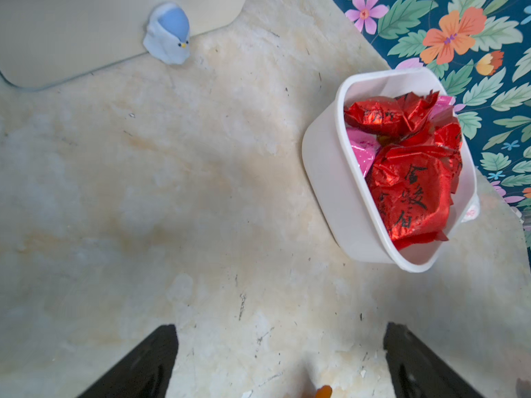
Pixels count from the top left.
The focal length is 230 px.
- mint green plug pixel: Not in frame
